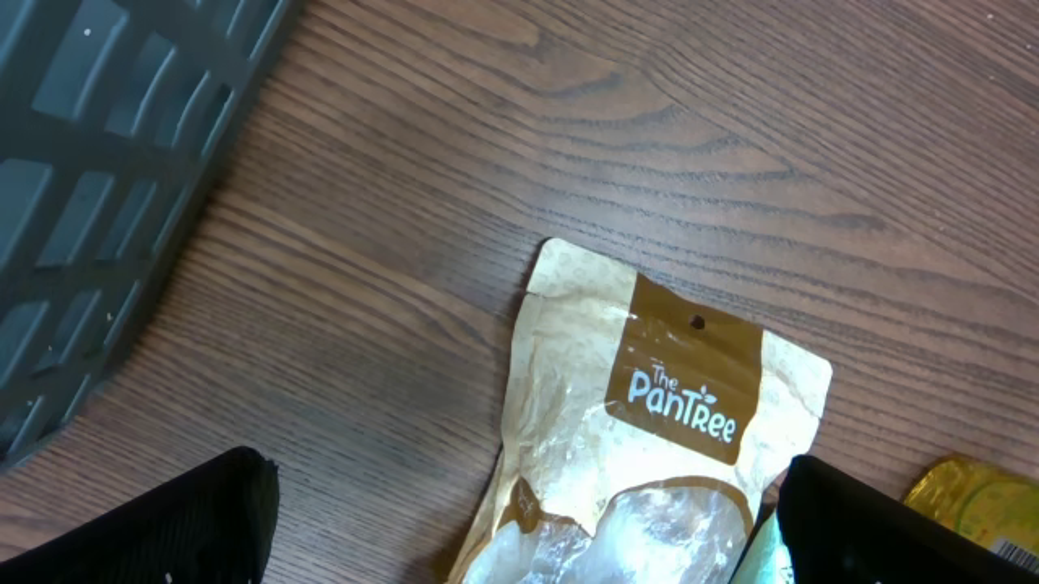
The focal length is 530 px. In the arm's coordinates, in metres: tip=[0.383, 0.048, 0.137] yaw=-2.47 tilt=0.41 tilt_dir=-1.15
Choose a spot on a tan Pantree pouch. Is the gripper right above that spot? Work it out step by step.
Tan Pantree pouch: pixel (666, 398)
Spot straight below the gripper: (484, 349)
Offset right in the image ≈ 0.072 m
Offset up in the image ≈ -0.015 m
Image right, in the arm's axes = (cos(yaw), sin(yaw)) = (cos(-2.47), sin(-2.47)) = (-0.783, -0.622)
Image up, in the arm's axes = (-sin(yaw), cos(yaw)) = (0.622, -0.783)
Move = offset right × image right + offset up × image up = 0.072 × (-0.783, -0.622) + (-0.015) × (0.622, -0.783) = (-0.066, -0.033) m
Goal = tip + move = (0.383, 0.048) + (-0.066, -0.033) = (0.317, 0.015) m
Length of the move = √((-0.066)² + (-0.033)²) = 0.074 m
Lined up (within 0.02 m)? 0.074 ≥ 0.02, so no
